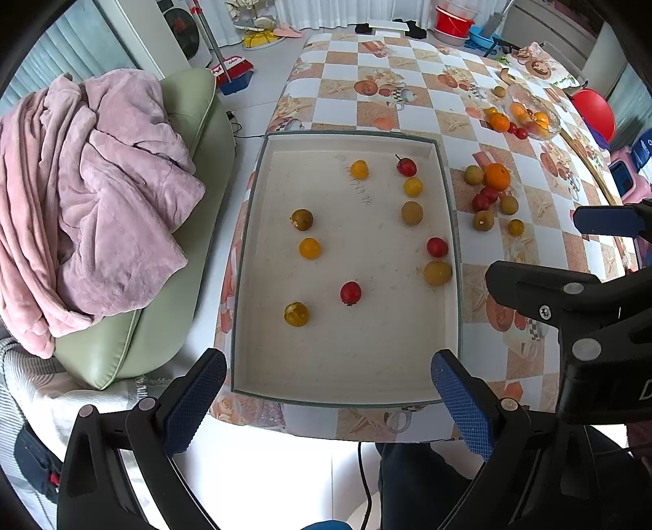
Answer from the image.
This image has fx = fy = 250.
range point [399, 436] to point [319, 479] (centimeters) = 71.2
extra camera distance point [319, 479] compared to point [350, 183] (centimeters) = 39.4
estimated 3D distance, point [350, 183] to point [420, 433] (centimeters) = 28.9
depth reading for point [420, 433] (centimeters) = 21.3
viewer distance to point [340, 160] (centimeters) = 28.6
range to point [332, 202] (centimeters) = 27.2
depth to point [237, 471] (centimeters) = 69.4
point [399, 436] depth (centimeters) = 21.5
